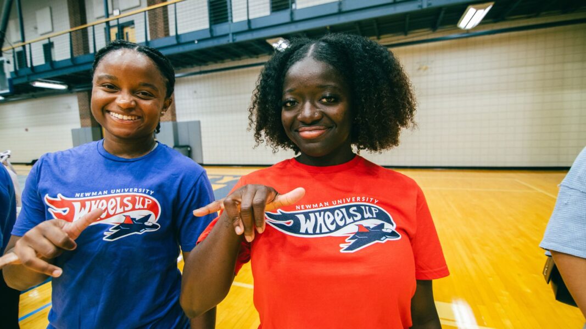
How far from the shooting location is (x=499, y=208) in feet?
13.3

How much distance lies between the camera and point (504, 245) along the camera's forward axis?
2875 millimetres

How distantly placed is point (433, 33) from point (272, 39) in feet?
13.1

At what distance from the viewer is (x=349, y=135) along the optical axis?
892mm

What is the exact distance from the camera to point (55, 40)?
35.0 feet

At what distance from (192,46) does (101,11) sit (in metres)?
5.72

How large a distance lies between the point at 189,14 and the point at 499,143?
9.44m

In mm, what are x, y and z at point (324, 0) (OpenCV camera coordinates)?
(793, -4150, 6898)

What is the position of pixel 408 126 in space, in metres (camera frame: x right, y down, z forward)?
(0.45, -0.15, 1.06)

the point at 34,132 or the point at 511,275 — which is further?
the point at 34,132

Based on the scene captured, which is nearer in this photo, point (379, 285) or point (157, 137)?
point (379, 285)

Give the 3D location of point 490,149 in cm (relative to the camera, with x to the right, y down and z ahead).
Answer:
(489, -36, 675)

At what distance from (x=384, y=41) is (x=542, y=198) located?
4991mm

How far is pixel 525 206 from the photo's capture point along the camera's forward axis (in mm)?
4051

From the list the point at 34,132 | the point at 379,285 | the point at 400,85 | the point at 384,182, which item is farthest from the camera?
the point at 34,132

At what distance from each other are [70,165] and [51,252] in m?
0.40

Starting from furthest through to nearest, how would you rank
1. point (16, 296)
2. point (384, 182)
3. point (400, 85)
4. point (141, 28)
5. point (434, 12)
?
point (141, 28), point (434, 12), point (16, 296), point (400, 85), point (384, 182)

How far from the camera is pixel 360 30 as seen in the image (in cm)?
671

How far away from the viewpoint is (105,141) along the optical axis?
39.9 inches

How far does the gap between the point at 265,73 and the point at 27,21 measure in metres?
15.9

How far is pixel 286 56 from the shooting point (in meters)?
0.96

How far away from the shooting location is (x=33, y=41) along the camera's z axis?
27.7 feet

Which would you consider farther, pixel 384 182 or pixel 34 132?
pixel 34 132
